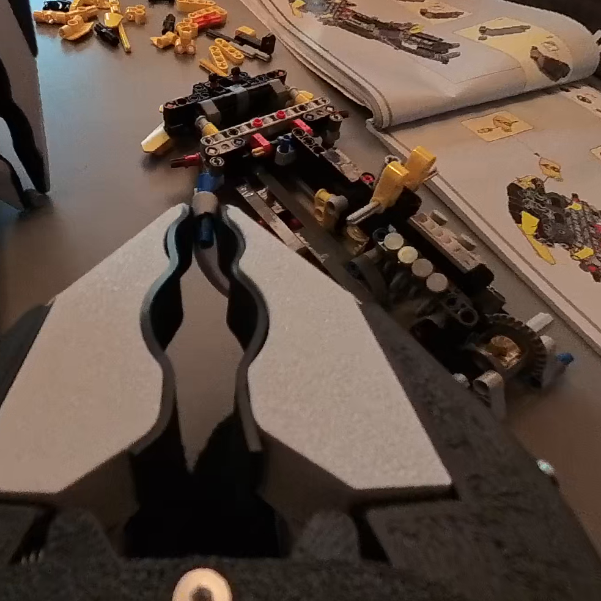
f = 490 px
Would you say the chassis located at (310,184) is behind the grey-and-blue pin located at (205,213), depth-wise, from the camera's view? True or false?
True.
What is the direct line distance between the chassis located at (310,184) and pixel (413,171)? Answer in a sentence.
They're about 6.7 cm apart.
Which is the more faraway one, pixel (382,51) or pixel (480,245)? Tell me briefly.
Looks like pixel (382,51).
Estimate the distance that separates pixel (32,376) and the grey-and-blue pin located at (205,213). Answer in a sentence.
It's about 7.1 cm.
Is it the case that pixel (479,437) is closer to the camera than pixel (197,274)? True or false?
True.
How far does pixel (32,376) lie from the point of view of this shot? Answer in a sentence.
Pixel (32,376) sits about 7.4 cm away.
